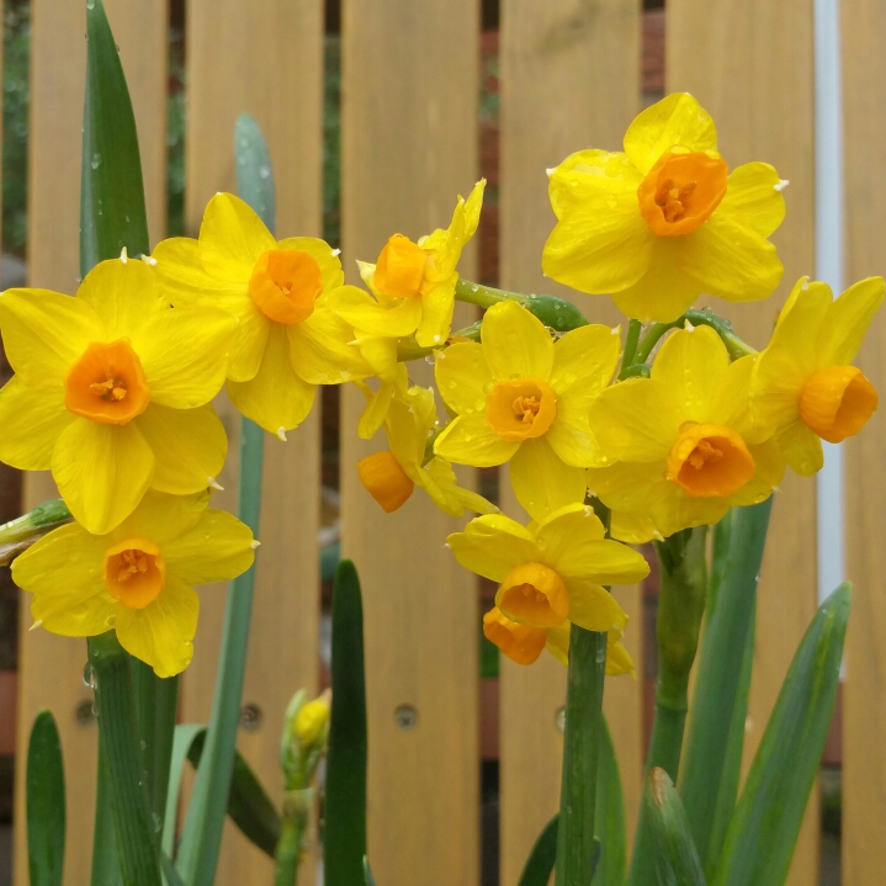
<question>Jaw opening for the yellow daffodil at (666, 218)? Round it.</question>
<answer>~4 cm</answer>
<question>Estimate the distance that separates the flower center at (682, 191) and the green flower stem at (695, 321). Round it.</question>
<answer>~3 cm</answer>
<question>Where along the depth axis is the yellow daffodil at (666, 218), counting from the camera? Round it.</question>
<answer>~21 cm</answer>
